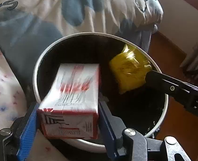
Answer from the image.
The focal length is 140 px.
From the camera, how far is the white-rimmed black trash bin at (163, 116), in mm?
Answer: 179 millimeters.
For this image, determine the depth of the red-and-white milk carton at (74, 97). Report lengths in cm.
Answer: 11.1 centimeters.
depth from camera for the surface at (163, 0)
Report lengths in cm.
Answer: 120.3 centimeters.
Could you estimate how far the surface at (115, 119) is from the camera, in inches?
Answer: 3.8 inches.
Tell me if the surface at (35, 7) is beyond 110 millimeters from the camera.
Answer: Yes.
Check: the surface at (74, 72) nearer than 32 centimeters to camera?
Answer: Yes.
